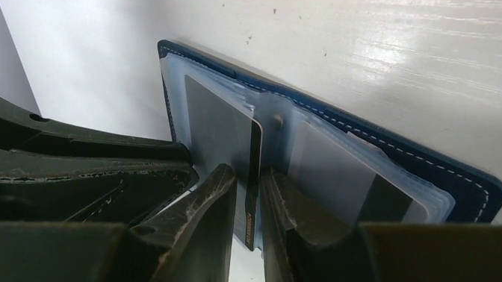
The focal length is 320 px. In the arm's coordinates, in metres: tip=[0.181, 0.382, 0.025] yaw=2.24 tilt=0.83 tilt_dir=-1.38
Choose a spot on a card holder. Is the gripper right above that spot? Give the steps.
Card holder: at (456, 194)
Where the gripper would land: (250, 168)
Gap right in the picture ~ 0.078 m
Gap up in the picture ~ 0.026 m, after correcting for the viewing angle (in raw pixels, the point is below the landing spot)
Picture right, in the arm's axes = (cos(yaw), sin(yaw)) = (cos(2.24), sin(2.24)) = (-0.620, 0.784)
Picture up, in the arm's axes = (-sin(yaw), cos(yaw)) = (-0.784, -0.620)
Move = gap right * picture right + gap up * picture up = 0.078 * (-0.620, 0.784) + 0.026 * (-0.784, -0.620) = (-0.069, 0.045) m
Goal = tip + move = (0.181, 0.382) + (-0.069, 0.045) = (0.112, 0.427) m
Length of the move = sqrt((-0.069)**2 + 0.045**2) = 0.082 m
Lined up (within 0.02 m)? 0.082 >= 0.02, so no
